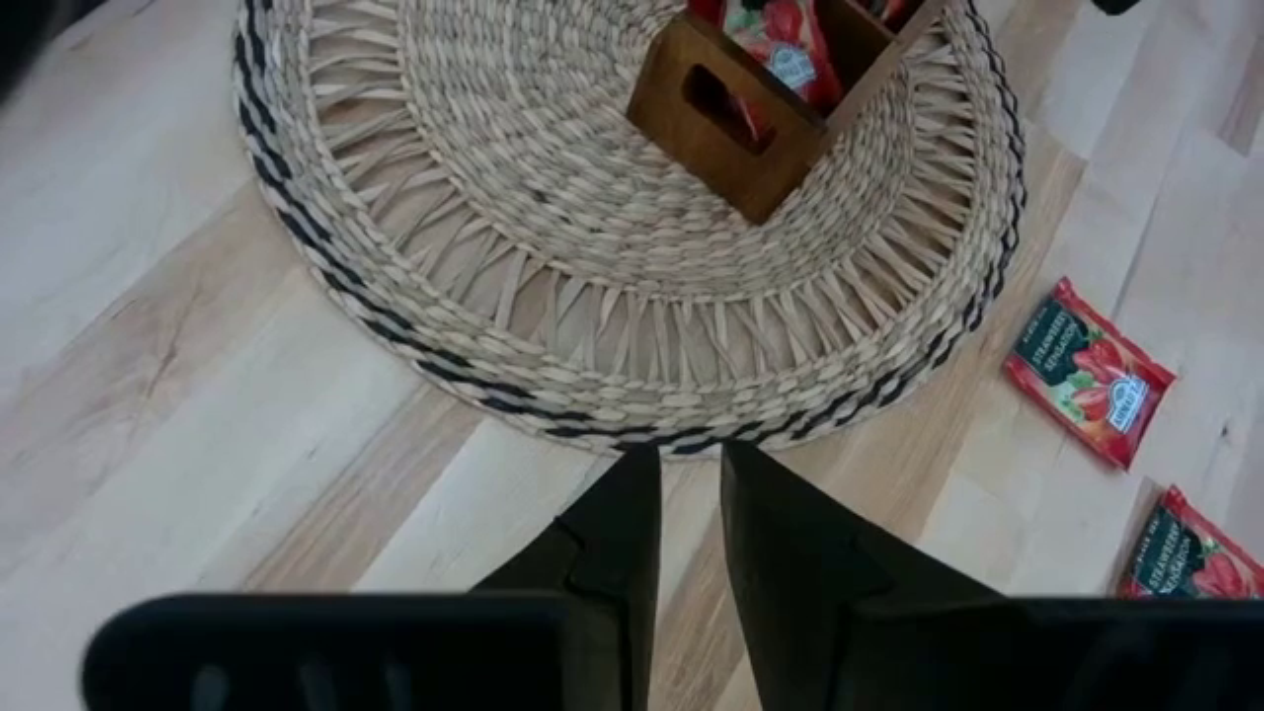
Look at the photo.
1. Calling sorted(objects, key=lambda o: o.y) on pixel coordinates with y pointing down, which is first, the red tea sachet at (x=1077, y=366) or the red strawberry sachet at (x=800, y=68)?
the red strawberry sachet
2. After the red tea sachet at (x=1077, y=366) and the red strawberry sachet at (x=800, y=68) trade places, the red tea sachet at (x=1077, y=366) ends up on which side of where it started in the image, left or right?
left
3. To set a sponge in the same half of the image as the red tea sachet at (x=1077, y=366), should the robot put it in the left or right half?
right
